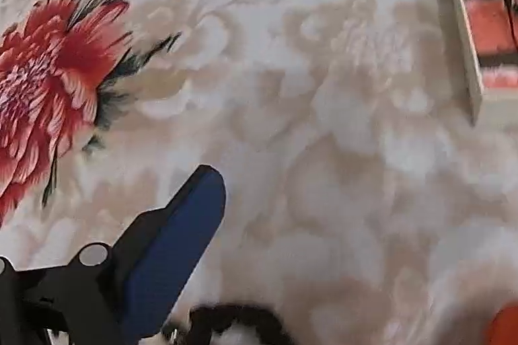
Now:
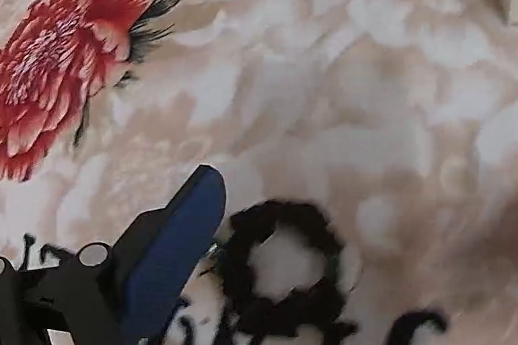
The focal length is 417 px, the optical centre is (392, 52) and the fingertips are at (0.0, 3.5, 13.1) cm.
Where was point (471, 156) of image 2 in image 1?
[424, 270]
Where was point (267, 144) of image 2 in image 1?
[228, 240]
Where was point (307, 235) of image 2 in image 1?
[262, 334]
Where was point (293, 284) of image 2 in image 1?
out of view
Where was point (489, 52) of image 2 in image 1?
[452, 161]
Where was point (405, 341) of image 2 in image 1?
out of view
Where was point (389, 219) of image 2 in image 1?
[340, 325]
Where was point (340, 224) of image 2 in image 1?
[294, 329]
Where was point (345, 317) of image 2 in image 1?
out of view
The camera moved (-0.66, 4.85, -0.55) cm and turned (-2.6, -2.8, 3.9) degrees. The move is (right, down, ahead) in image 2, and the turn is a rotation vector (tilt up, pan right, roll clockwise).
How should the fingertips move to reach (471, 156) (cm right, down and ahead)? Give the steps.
Same point in image 1: (424, 270)
Lens distortion: too large to triangulate
Estimated depth ≈ 19.7 cm
Right of the camera ≈ 3.9 cm
Down from the camera ≈ 5.1 cm
From the fingertips = (right, down, depth) - fingertips = (3.9, 5.1, 19.7) - (0.0, 3.5, 13.1) = (3.9, 1.6, 6.6) cm
If I closed now, would that point be between the fingertips? no
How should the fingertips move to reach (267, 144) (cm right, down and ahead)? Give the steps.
Same point in image 1: (228, 240)
Lens distortion: too large to triangulate
Estimated depth ≈ 21.1 cm
Right of the camera ≈ -6.7 cm
Down from the camera ≈ 4.9 cm
From the fingertips = (right, down, depth) - fingertips = (-6.7, 4.9, 21.1) - (0.0, 3.5, 13.1) = (-6.7, 1.4, 8.0) cm
If I closed now, would that point be between the fingertips? no
